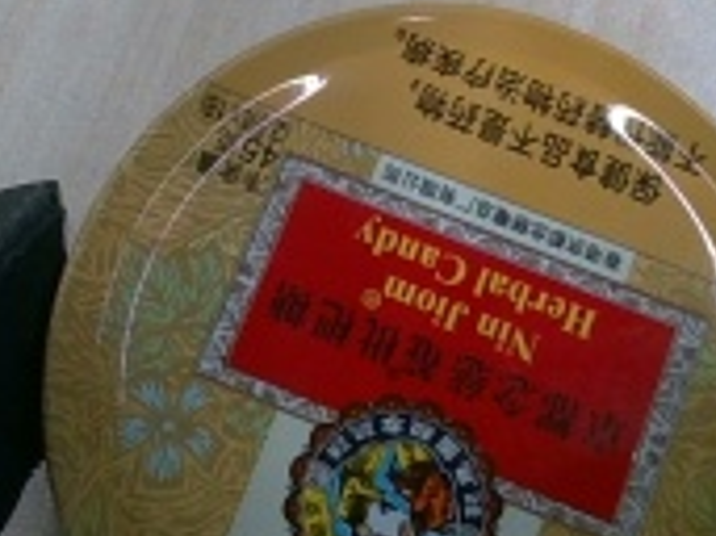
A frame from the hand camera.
What distance is point x=508, y=349 from the camera at? I need it in inches. Leave out the unit.
=> 3.2
Checking: how far is point x=588, y=286 from my camera right now? I need it in inches. Leave out the unit.
=> 3.3
Do you see a round golden candy tin anywhere? Reply YES or NO.
=> YES.
